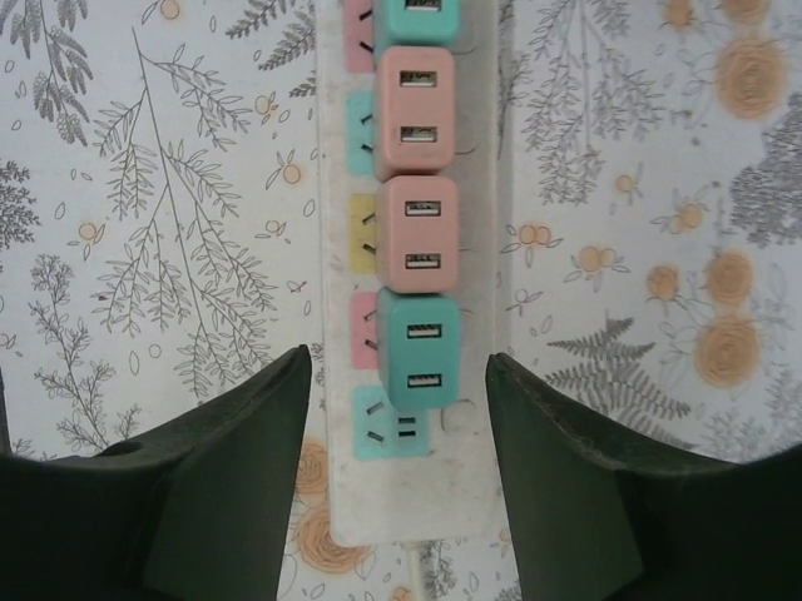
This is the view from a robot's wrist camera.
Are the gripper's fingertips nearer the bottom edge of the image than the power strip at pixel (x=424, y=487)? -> no
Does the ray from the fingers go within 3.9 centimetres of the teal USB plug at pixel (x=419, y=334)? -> yes
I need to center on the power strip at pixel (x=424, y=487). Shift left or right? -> right
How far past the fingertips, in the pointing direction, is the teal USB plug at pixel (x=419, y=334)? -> approx. 2.0 centimetres
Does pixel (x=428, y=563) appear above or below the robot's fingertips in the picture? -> below
